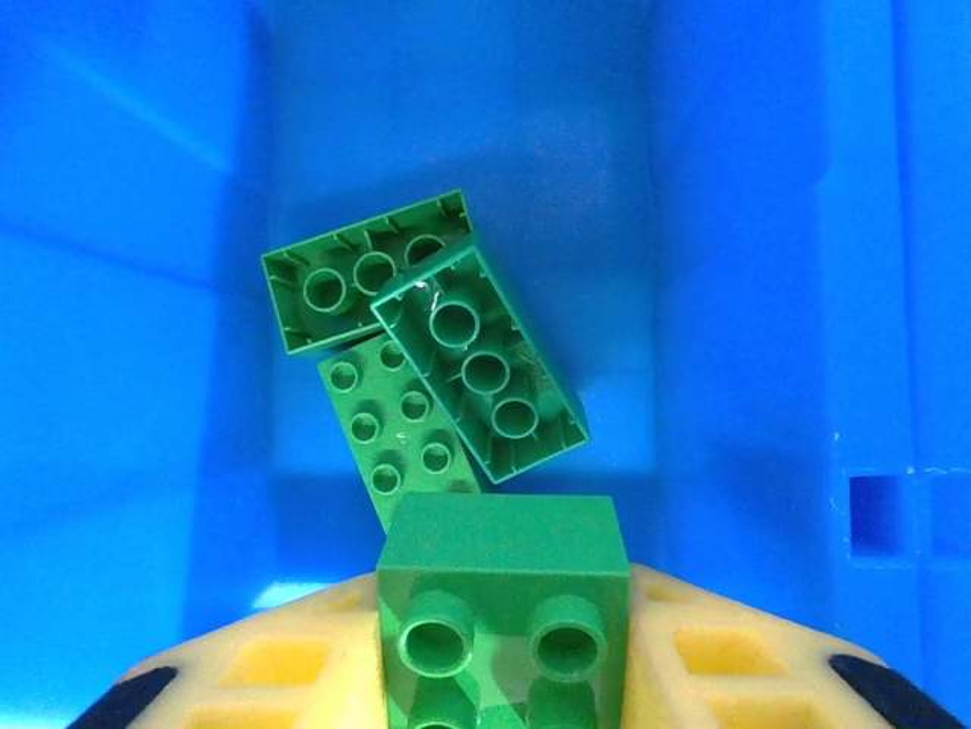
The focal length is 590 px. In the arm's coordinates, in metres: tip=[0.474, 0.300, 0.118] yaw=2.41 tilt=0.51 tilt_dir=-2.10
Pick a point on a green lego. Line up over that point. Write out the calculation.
Green lego: at (509, 600)
Where the gripper would land: (500, 597)
Gap right in the picture ≈ 0.003 m
Gap up in the picture ≈ 0.005 m
Picture right, in the arm's axes = (cos(yaw), sin(yaw)) = (cos(2.41), sin(2.41)) = (-0.744, 0.668)
Picture up, in the arm's axes = (-sin(yaw), cos(yaw)) = (-0.668, -0.744)
Move = gap right · picture right + gap up · picture up = 0.003 · (-0.744, 0.668) + 0.005 · (-0.668, -0.744) = (-0.006, -0.002) m
New position = tip + move = (0.474, 0.300) + (-0.006, -0.002) = (0.468, 0.298) m
Length of the move = √((-0.006)² + (-0.002)²) = 0.006 m
Already lined up (within 0.02 m)? 0.006 < 0.02, so yes
